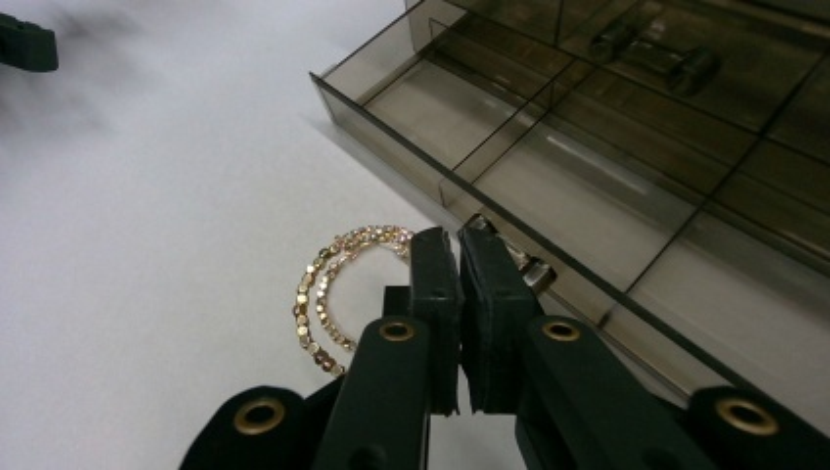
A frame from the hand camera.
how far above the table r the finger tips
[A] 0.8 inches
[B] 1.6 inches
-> [B]
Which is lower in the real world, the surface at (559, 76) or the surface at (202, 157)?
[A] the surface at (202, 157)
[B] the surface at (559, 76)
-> [A]
